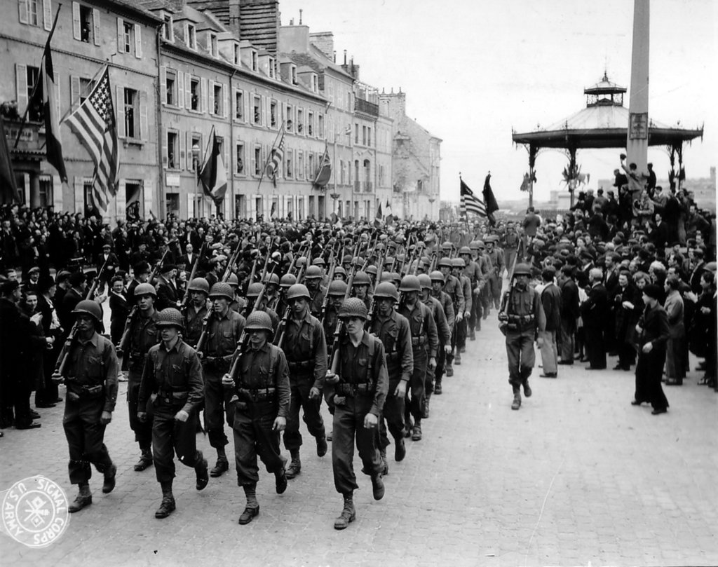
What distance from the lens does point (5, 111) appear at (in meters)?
20.9

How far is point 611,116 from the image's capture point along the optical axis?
26.5 metres

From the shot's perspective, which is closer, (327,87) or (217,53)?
(217,53)

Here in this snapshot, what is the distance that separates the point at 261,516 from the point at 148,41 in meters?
27.8

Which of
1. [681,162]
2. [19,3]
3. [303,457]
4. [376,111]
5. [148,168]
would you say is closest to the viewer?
[303,457]

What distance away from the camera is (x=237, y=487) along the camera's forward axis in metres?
7.64

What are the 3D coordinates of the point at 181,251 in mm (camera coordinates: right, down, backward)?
(-5327, -946, -21688)

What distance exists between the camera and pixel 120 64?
2864 cm

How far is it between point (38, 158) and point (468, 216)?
18.1 m

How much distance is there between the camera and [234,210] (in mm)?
38594

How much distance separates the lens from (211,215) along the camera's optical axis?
34.0 meters

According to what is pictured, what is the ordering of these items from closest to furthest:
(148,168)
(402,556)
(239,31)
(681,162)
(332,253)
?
(402,556) < (332,253) < (681,162) < (148,168) < (239,31)

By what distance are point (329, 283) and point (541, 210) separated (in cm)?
4410

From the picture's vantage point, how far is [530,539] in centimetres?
636

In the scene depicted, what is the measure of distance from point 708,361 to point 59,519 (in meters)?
9.85

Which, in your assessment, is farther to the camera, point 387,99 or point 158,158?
point 387,99

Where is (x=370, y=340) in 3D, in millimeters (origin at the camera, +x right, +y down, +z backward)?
(117, 581, -7316)

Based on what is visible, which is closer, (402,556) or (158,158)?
(402,556)

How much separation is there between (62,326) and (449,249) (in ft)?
28.1

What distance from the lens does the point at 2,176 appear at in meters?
8.47

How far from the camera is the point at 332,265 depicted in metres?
12.4

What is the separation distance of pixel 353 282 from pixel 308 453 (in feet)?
8.63

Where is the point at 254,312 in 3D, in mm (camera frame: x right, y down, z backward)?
(-1051, 290, -7301)
